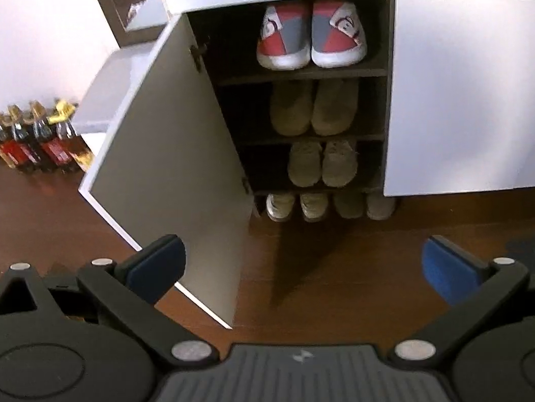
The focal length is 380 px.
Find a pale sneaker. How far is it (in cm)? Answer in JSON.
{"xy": [305, 155], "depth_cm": 108.2}
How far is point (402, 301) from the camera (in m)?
0.97
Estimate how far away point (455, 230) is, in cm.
109.2
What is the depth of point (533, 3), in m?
0.56
